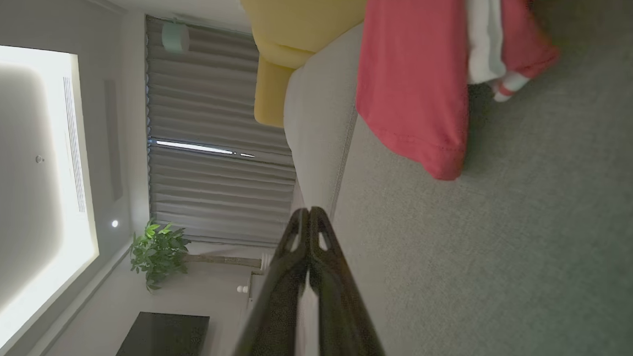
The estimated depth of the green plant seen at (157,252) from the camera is 3.06 meters.
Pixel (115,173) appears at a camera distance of 3.36 meters.
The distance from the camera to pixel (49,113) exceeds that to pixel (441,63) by 2.23 meters.
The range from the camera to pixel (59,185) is 2.60 meters.
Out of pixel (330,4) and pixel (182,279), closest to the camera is pixel (330,4).
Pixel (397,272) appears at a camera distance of 0.21 meters.
